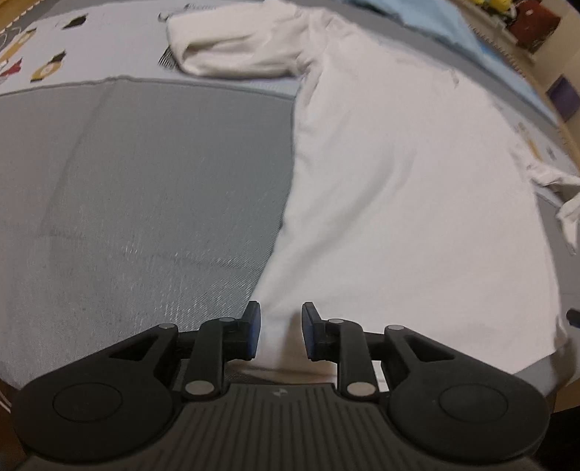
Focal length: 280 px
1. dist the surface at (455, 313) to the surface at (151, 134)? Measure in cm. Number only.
35.1
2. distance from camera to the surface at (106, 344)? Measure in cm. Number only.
16.1
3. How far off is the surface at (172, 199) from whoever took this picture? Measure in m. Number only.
0.214
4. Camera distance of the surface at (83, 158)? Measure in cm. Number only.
20.7
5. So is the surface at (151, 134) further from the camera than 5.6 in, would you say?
yep
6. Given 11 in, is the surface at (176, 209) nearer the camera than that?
yep
